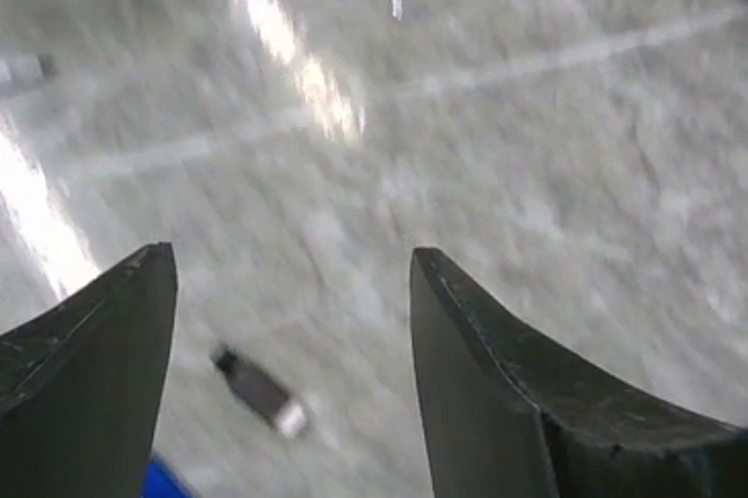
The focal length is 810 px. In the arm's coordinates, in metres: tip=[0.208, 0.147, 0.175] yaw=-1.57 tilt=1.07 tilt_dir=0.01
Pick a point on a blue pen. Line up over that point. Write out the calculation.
Blue pen: pixel (167, 494)
Going straight down, the gripper lands at: (320, 295)
Offset right in the picture ≈ -0.056 m
Offset up in the picture ≈ -0.073 m
Picture right, in the arm's axes = (cos(yaw), sin(yaw)) = (cos(-1.57), sin(-1.57)) = (0.001, -1.000)
Picture up, in the arm's axes = (-sin(yaw), cos(yaw)) = (1.000, 0.001)
Move = offset right * picture right + offset up * picture up = -0.056 * (0.001, -1.000) + (-0.073) * (1.000, 0.001) = (-0.073, 0.056) m
Target = tip + move = (0.208, 0.147) + (-0.073, 0.056) = (0.135, 0.203) m
Distance to move = sqrt((-0.073)^2 + 0.056^2) = 0.092 m
Lined up before the move (within 0.02 m)? 0.092 >= 0.02, so no
